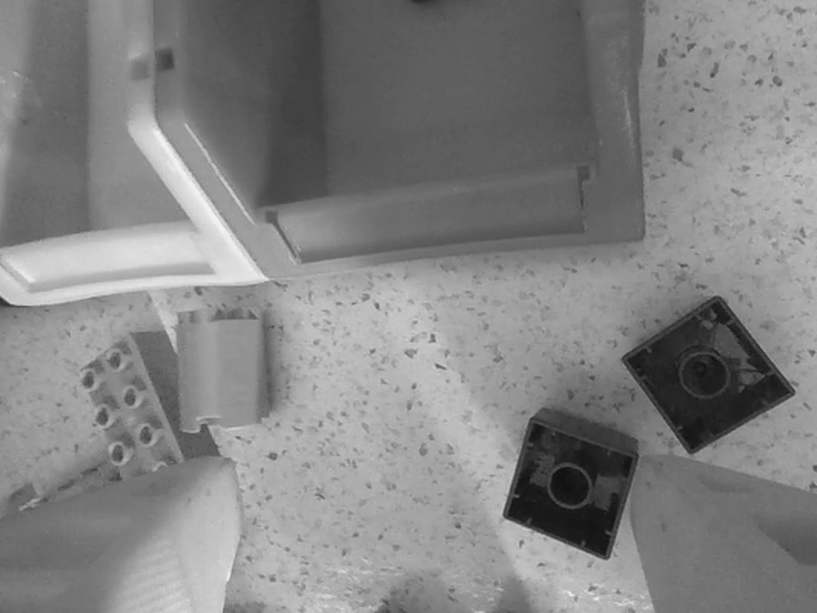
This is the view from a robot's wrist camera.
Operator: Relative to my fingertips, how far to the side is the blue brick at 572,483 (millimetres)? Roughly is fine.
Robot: Roughly 42 millimeters to the right.
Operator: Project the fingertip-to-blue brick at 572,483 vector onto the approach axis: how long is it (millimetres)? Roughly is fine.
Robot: 63 millimeters or so.
